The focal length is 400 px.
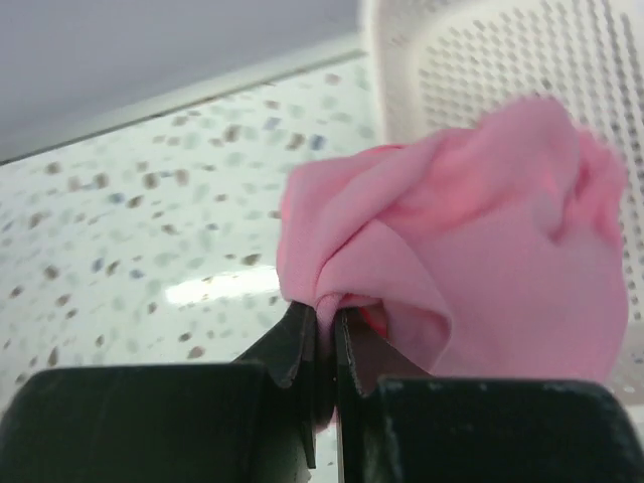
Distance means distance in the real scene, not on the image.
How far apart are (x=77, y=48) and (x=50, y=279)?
274 mm

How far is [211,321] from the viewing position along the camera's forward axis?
0.416 meters

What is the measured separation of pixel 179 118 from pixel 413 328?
40.2cm

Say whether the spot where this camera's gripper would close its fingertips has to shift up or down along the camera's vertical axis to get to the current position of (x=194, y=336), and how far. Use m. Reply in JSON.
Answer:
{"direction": "down", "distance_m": 0.077}

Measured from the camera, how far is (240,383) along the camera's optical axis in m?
0.035

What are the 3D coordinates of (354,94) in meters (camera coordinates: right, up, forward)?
(0.024, 0.149, 0.382)

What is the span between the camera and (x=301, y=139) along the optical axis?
1.298 ft

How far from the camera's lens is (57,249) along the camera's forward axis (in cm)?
47.7

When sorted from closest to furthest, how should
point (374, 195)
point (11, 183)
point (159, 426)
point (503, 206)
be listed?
point (159, 426) → point (374, 195) → point (503, 206) → point (11, 183)

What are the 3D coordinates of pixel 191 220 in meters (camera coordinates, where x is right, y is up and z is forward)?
(-0.150, 0.029, 0.427)

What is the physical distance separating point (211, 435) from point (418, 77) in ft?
1.245

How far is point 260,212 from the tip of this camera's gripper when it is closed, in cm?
27.0

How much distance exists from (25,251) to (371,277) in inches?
21.42

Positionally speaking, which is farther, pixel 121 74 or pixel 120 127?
pixel 120 127

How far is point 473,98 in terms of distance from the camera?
1.133ft

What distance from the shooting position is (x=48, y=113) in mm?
455

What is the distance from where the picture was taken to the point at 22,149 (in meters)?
0.501

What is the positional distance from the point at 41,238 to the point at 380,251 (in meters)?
0.520

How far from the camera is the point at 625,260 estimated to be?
31.1cm

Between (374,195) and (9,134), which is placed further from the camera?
(9,134)

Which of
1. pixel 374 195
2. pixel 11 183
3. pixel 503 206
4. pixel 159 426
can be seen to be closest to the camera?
pixel 159 426

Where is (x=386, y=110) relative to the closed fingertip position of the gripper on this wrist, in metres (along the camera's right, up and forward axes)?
(0.043, 0.119, 0.141)

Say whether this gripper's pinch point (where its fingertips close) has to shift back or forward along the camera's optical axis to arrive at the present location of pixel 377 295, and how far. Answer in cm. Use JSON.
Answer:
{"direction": "back", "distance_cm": 3.2}

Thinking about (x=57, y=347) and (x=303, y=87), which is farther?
(x=57, y=347)

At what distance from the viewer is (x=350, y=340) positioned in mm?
93

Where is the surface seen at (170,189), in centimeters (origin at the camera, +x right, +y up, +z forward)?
(-17.6, 6.4, 43.6)

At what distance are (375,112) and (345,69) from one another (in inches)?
5.00
